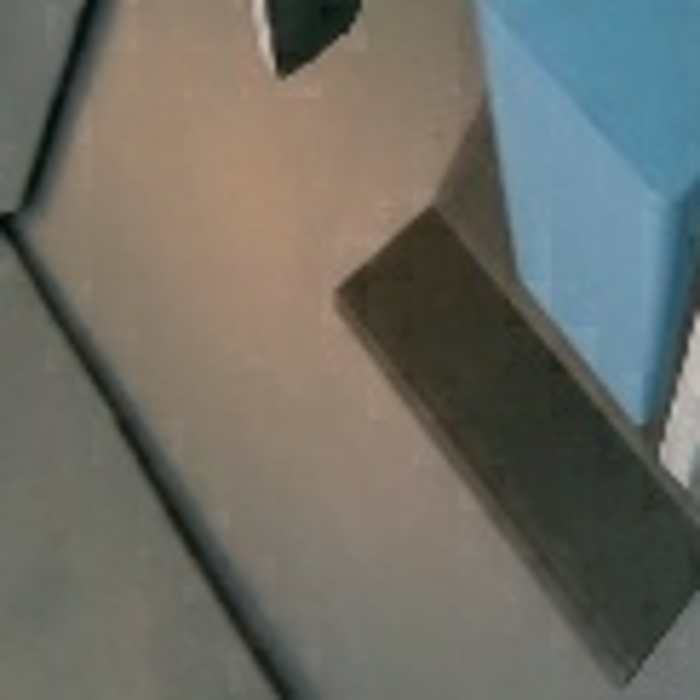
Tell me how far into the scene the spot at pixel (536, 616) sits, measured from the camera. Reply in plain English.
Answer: It's roughly 28.0 cm from the lens.
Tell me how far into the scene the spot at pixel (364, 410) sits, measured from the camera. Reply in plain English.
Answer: It's roughly 31.6 cm from the lens.
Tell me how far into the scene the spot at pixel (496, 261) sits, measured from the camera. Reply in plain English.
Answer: It's roughly 27.3 cm from the lens.
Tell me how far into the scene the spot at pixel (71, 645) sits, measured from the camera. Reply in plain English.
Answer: It's roughly 35.1 cm from the lens.
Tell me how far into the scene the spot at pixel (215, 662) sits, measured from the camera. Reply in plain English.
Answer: It's roughly 34.3 cm from the lens.
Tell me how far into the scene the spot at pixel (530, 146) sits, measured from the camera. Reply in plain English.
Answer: It's roughly 17.9 cm from the lens.
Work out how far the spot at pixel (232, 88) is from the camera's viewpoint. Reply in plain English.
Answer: About 34.3 cm from the camera.
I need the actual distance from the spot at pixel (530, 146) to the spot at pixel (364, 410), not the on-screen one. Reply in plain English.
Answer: roughly 14.8 cm
